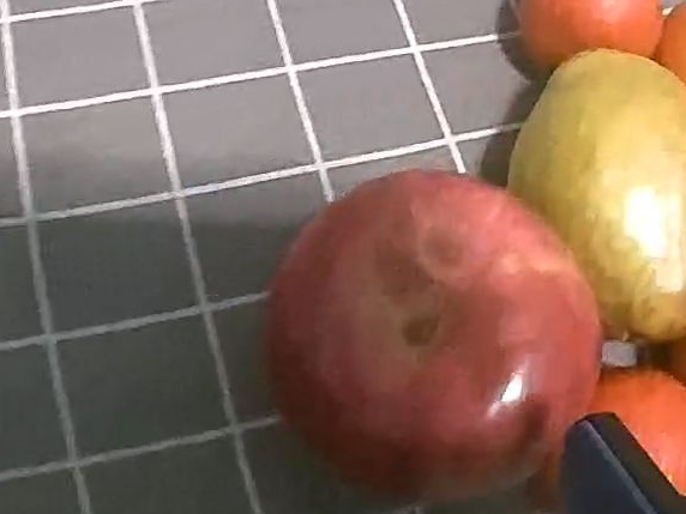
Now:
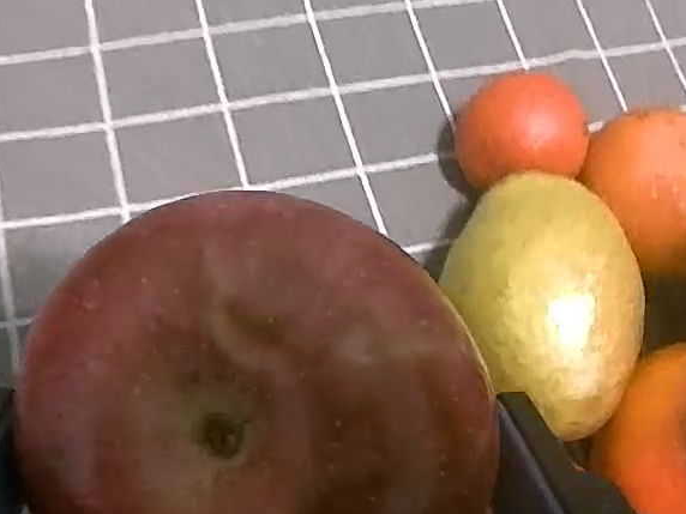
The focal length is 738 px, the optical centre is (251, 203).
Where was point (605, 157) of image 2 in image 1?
[681, 38]
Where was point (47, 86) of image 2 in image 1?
out of view
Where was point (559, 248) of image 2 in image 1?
[646, 125]
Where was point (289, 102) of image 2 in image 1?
out of view
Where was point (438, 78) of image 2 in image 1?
out of view
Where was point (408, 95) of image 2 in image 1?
out of view
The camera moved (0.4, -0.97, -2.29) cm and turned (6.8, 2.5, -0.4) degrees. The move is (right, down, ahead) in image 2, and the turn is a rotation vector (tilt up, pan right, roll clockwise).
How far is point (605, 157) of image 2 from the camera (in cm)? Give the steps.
Match in image 1: (681, 38)
Lens distortion: too large to triangulate
Depth by eye ≈ 22.1 cm
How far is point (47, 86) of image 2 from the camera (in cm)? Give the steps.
Match in image 1: out of view, so can't triangulate
Depth by eye ≈ 24.9 cm
